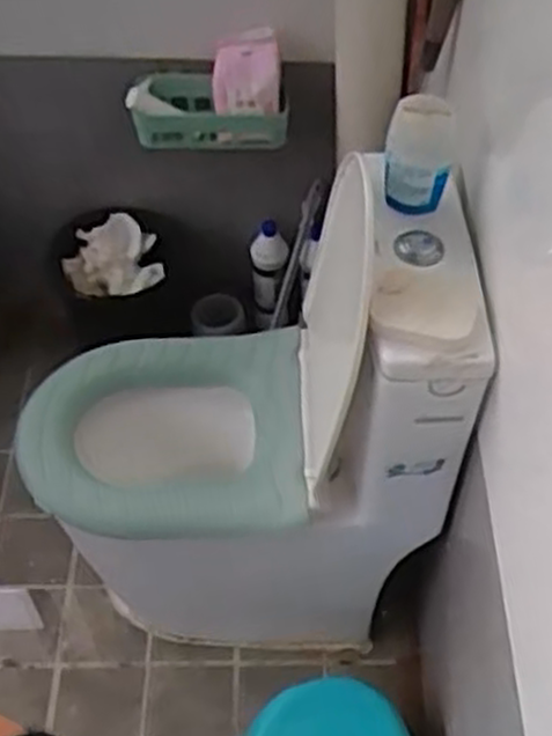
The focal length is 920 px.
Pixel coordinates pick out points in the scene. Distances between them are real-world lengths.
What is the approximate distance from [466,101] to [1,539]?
1068 millimetres

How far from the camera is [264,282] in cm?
194.3

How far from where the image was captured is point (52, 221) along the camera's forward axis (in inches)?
72.80

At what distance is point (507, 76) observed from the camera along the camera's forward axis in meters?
1.264

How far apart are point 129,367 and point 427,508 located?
0.530m

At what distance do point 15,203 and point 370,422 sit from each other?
102.3 centimetres

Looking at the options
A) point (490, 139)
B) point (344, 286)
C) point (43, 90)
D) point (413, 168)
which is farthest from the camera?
point (43, 90)

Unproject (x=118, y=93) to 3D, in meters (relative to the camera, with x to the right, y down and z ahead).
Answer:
(-0.269, -0.466, 1.687)

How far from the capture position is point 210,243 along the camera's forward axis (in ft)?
6.329

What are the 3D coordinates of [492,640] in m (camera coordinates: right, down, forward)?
(0.296, 0.372, 1.198)

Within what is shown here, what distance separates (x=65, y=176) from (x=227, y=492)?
2.707 ft

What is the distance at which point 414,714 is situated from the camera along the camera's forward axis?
60.87 inches

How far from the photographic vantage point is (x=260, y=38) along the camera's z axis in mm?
1610

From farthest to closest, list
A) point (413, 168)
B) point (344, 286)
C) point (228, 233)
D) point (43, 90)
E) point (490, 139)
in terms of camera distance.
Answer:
point (228, 233)
point (43, 90)
point (344, 286)
point (490, 139)
point (413, 168)

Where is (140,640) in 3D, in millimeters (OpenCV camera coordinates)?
(-231, 467, 1531)

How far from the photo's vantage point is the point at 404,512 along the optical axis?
122.6 centimetres

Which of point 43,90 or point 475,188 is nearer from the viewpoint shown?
point 475,188

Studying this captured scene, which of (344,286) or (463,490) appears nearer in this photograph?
(463,490)

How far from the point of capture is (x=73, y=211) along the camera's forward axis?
1.853 m

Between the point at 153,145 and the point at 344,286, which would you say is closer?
the point at 344,286

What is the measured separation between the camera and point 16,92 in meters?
1.666

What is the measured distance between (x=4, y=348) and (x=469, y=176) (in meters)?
1.066

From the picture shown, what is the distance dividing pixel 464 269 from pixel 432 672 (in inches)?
23.68
